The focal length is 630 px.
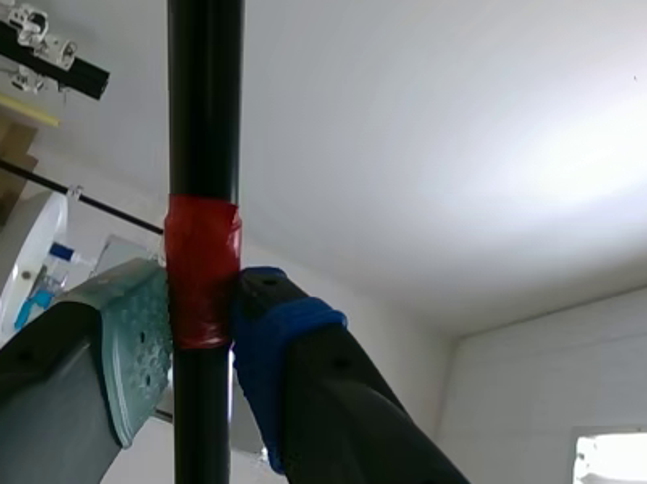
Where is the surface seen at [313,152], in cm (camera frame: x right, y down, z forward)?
(-3.6, -29.5, 211.1)

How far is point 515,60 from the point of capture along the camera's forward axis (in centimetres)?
158.7

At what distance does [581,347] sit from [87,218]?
207.6 cm

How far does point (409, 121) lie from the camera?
1873 millimetres

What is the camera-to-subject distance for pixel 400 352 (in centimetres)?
310.5

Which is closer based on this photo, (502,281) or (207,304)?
(207,304)

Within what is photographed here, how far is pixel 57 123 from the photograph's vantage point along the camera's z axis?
227.2 cm

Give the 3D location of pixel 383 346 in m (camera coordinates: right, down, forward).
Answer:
(0.281, 0.503, 3.069)

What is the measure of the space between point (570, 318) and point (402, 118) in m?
1.256

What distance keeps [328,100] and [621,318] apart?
1.358 metres

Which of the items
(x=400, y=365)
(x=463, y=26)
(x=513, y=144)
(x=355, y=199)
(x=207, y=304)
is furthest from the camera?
(x=400, y=365)

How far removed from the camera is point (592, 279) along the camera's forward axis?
241.8 cm

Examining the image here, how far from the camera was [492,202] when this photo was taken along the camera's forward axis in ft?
7.012

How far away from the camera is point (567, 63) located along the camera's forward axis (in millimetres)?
1565

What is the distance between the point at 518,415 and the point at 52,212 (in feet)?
6.551

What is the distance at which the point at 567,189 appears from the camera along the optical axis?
1.981m

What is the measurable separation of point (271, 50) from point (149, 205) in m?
1.198

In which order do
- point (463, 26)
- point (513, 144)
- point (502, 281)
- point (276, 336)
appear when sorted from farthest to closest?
point (502, 281)
point (513, 144)
point (463, 26)
point (276, 336)

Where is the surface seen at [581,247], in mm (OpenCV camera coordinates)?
(877, 21, 2248)

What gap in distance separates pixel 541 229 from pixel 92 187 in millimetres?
1756

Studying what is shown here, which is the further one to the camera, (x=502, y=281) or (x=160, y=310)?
(x=502, y=281)

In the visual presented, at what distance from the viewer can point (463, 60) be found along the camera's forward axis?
1.620 meters

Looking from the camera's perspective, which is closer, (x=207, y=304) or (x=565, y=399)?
(x=207, y=304)
